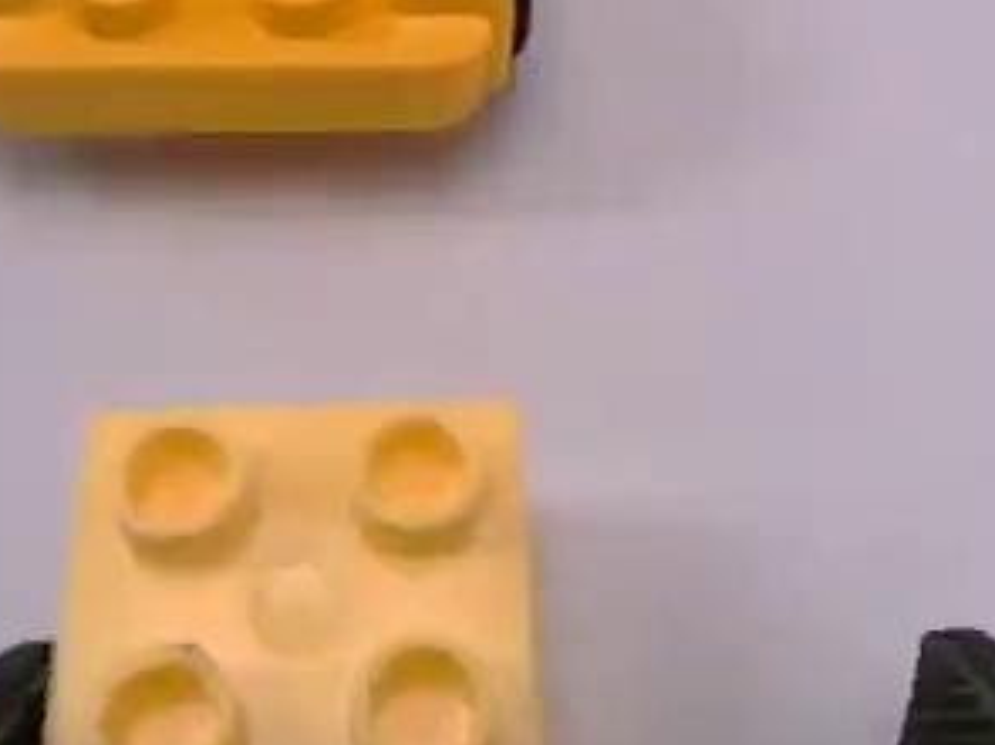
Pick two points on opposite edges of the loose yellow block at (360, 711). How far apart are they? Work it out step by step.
Physical span ≈ 3.1 cm
Edge pixels: (48, 711), (541, 711)
Span in the image = 541 - 48 = 493 px
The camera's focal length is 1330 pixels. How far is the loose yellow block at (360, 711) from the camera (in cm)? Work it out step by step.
Distance from the camera = focal length × physical span / span in the image = 1330 × 3.1 / 493 = 8.4 cm
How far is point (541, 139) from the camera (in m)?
0.141
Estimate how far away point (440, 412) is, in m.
0.096
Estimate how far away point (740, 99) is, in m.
0.146
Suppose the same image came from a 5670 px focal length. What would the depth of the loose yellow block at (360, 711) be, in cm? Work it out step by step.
Distance from the camera = focal length × physical span / span in the image = 5670 × 3.1 / 493 = 35.7 cm
